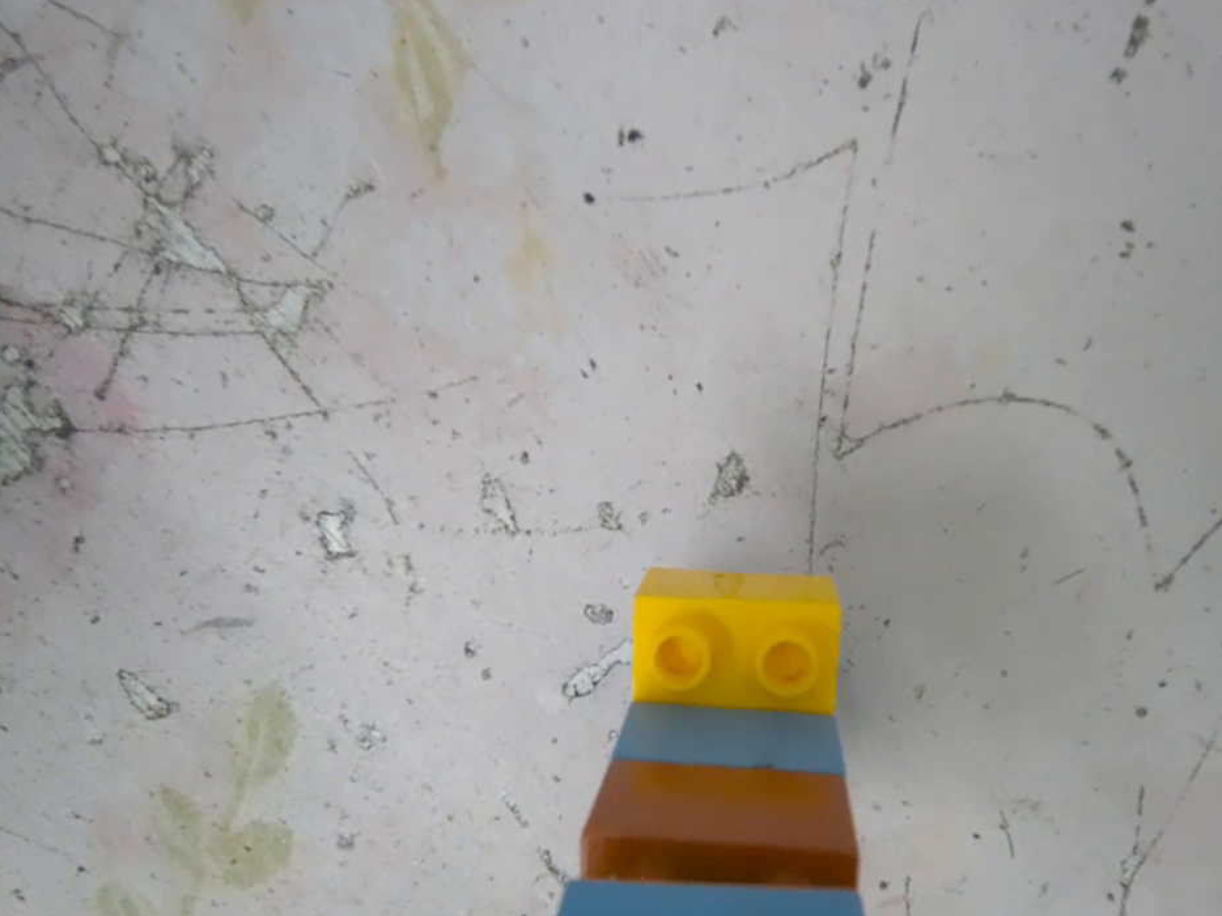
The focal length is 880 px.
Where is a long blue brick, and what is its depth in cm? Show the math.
Location: (673, 733)
Endpoints: (622, 729), (840, 744)
Apparent size = √((840 − 622)² + (744 − 729)²) = 219 px
Actual size ≈ 3.1 cm
Distance = focal length × actual size / apparent size = 880 × 3.1 / 219 = 12.5 cm
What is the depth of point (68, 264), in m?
0.189
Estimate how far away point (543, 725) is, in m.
0.202
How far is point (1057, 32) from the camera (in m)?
0.165
